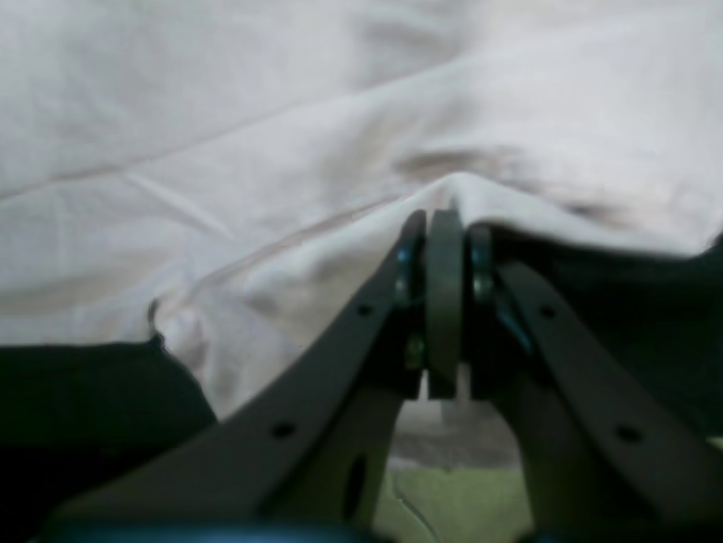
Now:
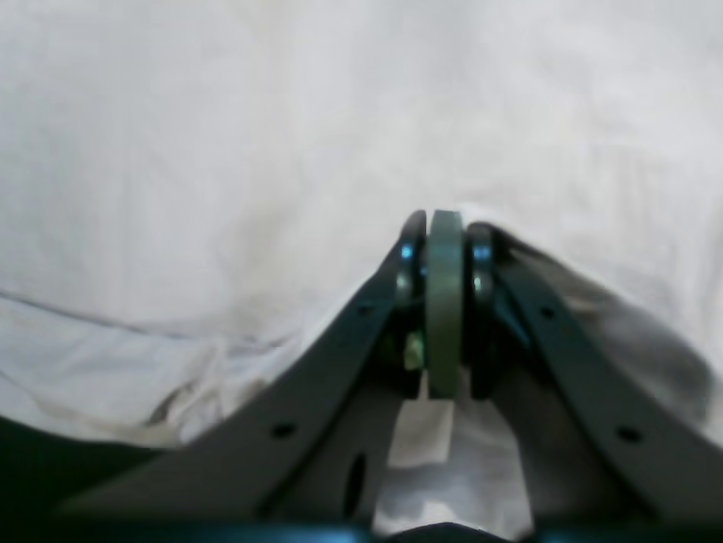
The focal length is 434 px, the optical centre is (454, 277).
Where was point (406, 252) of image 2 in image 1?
on the gripper
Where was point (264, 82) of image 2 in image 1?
out of view
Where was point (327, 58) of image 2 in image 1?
out of view
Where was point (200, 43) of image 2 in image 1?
out of view
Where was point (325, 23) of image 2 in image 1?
out of view
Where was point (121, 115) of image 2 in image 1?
out of view
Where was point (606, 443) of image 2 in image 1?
on the gripper
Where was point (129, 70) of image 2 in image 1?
out of view
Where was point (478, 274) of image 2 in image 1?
on the gripper
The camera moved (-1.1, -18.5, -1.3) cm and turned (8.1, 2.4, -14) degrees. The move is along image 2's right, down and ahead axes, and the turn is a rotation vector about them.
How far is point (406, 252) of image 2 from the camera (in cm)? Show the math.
Match in image 1: it moves with the camera, so can't triangulate
Depth: about 10.0 cm
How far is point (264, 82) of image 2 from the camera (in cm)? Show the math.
Match in image 1: out of view, so can't triangulate
Depth: about 20.4 cm
